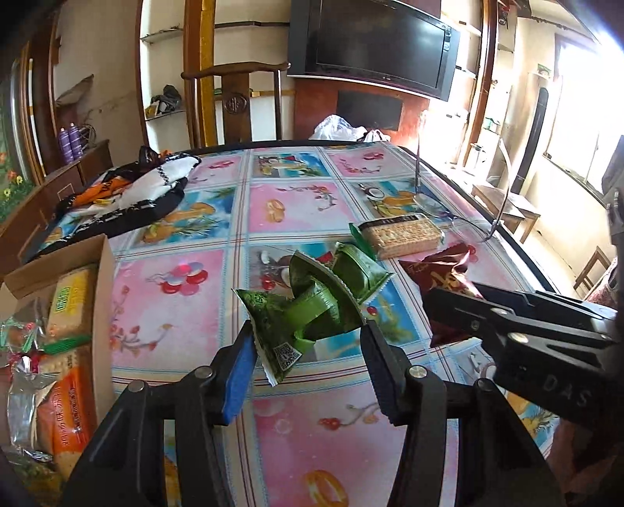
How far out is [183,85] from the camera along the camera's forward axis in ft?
3.104

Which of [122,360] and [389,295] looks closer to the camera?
[122,360]

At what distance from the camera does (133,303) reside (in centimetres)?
17.1

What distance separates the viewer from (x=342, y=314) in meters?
0.115

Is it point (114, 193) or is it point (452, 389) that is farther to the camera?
point (114, 193)

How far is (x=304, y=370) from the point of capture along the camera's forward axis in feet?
0.483

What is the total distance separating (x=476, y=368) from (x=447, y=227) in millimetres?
190

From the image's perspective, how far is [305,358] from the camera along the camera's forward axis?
0.154 metres

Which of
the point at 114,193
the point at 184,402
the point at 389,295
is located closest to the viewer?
the point at 184,402

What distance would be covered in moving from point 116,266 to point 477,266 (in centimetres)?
40.7

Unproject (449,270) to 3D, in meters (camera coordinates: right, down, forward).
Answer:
(0.083, 0.004, 0.127)

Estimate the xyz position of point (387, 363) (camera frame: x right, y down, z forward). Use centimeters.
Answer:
(2.9, 3.8, 8.2)

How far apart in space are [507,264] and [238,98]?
104.8 centimetres

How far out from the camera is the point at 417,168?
289mm

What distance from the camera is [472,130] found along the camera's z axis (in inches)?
62.12

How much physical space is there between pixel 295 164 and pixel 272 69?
0.735 meters

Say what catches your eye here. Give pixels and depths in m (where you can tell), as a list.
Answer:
- green snack packet (305, 312): 0.105 m
- cardboard box (103, 296)
- cracker pack (402, 234): 0.234 m
- wooden chair (234, 104): 0.807 m

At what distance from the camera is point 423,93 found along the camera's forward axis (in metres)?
1.251
